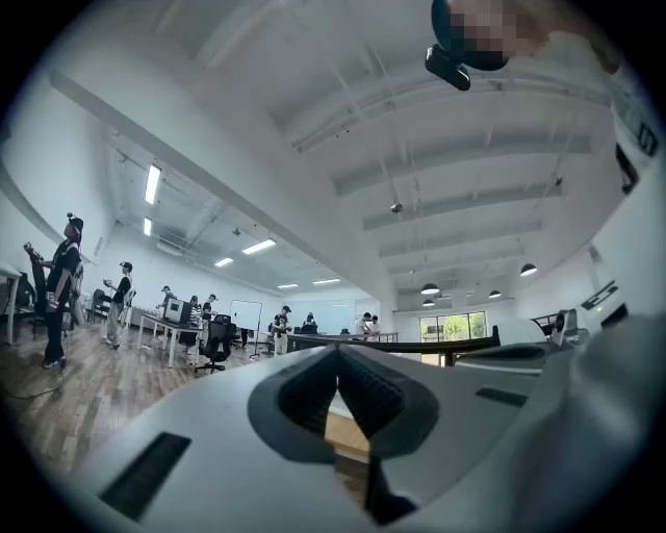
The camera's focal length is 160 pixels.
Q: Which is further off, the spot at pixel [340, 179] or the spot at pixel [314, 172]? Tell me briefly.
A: The spot at pixel [340, 179].
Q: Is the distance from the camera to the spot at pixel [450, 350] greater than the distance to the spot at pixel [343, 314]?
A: No.
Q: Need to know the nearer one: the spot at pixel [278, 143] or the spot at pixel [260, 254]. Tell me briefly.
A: The spot at pixel [278, 143] is closest.
